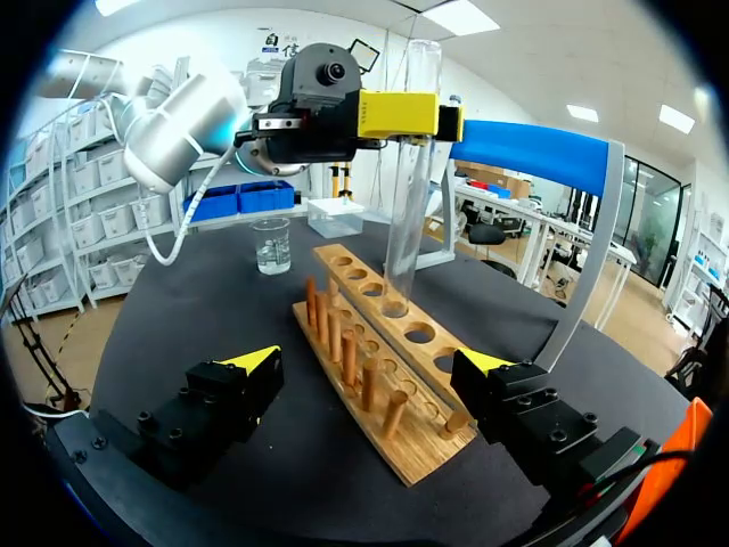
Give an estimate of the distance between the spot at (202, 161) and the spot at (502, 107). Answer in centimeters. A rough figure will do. Looks like 464 cm.
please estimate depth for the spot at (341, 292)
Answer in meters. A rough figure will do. It's 0.35 m away.
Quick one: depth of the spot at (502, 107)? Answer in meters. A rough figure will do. Somewhere near 3.19 m.
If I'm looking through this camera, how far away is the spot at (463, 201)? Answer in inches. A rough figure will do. About 124 in.
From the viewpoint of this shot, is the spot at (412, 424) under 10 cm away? No
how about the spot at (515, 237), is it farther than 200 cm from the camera Yes
